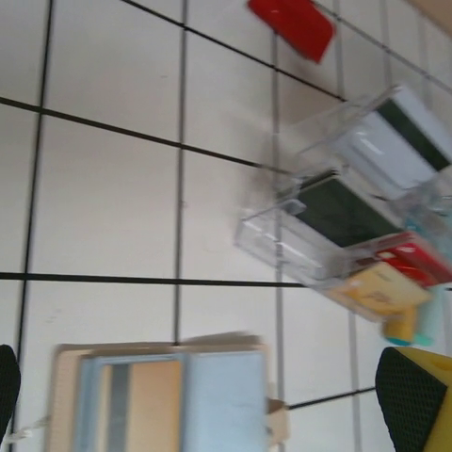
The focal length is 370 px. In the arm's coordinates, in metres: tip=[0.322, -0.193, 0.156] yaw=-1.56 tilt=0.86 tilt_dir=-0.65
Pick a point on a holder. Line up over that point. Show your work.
Holder: pixel (217, 396)
Spot straight below the gripper: (48, 326)
Error right in the image ≈ 0.110 m
Error up in the image ≈ -0.051 m
Image right, in the arm's axes = (cos(yaw), sin(yaw)) = (cos(-1.56), sin(-1.56)) = (0.011, -1.000)
Image up, in the arm's axes = (-sin(yaw), cos(yaw)) = (1.000, 0.011)
Move = error right * image right + error up * image up = 0.110 * (0.011, -1.000) + (-0.051) * (1.000, 0.011) = (-0.050, -0.111) m
New position = tip + move = (0.322, -0.193) + (-0.050, -0.111) = (0.272, -0.304) m
Distance to move = sqrt((-0.050)^2 + (-0.111)^2) = 0.122 m
Lined up already (within 0.02 m)? 0.122 >= 0.02, so no
